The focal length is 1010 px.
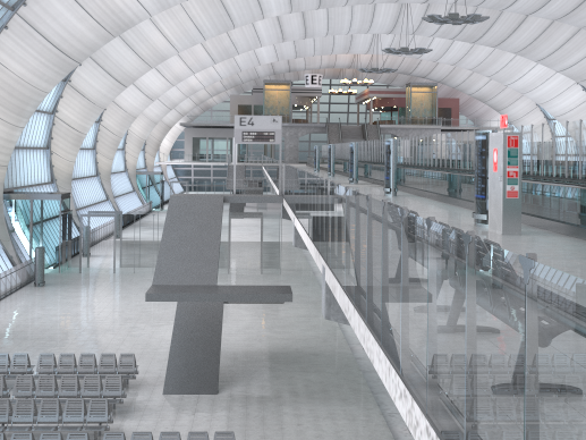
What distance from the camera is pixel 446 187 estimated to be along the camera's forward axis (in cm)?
2947

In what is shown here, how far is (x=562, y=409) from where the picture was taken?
3.09m

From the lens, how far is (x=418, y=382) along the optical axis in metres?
5.74

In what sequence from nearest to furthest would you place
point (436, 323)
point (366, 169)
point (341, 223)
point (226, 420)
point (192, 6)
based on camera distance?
point (436, 323)
point (341, 223)
point (226, 420)
point (366, 169)
point (192, 6)

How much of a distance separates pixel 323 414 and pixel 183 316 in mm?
7221

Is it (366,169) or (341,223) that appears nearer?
(341,223)

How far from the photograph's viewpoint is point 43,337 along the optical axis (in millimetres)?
34738

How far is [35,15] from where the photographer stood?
144ft

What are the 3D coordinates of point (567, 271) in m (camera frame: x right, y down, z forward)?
(3.34, 0.62, 12.26)

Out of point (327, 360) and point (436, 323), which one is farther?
point (327, 360)

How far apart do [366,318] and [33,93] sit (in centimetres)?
4188

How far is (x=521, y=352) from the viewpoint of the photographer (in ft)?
11.6

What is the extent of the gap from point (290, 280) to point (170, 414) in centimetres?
2574

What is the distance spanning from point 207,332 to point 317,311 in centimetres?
1157

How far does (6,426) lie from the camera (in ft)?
73.3

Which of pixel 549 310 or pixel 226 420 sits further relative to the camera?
pixel 226 420

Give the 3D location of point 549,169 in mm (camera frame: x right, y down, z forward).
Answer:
(6228, -1226, 24294)

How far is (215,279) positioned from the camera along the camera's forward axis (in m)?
26.8

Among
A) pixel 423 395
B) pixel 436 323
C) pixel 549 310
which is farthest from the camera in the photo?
pixel 423 395

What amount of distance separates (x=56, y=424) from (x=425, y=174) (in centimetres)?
1475

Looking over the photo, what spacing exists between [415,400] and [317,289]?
41.5 m

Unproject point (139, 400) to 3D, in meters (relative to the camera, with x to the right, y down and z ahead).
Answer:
(-3.90, 4.58, 26.19)

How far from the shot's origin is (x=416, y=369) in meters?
5.82
